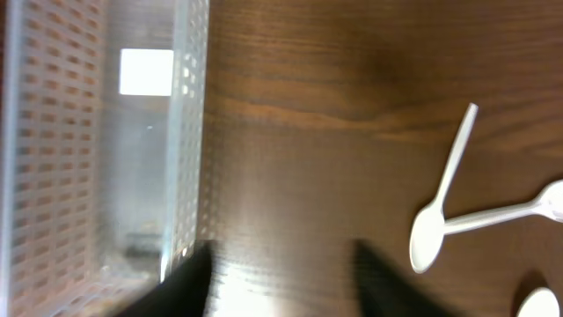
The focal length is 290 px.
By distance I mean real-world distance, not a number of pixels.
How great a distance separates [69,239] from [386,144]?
0.324m

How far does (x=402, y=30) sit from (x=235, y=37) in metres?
0.165

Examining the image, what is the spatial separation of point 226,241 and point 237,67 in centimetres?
17.5

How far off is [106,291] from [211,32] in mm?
286

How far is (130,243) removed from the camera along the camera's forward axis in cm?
28.9

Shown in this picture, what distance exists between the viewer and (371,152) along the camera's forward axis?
0.281 m

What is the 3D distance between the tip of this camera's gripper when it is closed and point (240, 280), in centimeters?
21.5

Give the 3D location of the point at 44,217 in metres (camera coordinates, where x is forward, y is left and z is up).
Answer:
(0.253, 0.210, -0.055)

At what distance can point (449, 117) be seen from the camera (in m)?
0.278

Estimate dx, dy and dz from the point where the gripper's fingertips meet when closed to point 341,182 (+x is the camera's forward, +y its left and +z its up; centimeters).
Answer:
(18.8, -6.2, 1.0)

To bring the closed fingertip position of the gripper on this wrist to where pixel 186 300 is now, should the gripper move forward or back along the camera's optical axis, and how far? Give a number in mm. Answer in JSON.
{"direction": "back", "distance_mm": 33}

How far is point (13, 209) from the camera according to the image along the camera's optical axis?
231mm

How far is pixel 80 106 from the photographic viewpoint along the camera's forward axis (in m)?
0.269

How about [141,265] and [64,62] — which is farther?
[141,265]

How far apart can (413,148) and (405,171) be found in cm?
2.4

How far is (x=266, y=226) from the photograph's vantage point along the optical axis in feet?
0.935

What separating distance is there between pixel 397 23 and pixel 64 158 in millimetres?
345

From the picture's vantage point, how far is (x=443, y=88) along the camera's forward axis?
10.95 inches

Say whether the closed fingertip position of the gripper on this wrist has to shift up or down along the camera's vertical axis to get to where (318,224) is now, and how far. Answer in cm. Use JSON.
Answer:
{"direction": "down", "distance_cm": 3.2}

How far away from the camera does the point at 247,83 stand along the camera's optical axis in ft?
0.932

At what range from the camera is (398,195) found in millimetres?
281

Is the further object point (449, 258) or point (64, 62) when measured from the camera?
point (449, 258)

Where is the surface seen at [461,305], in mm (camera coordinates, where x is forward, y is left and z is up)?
(280, -181, -147)

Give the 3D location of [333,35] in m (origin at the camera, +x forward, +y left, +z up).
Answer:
(0.281, -0.054, 0.120)
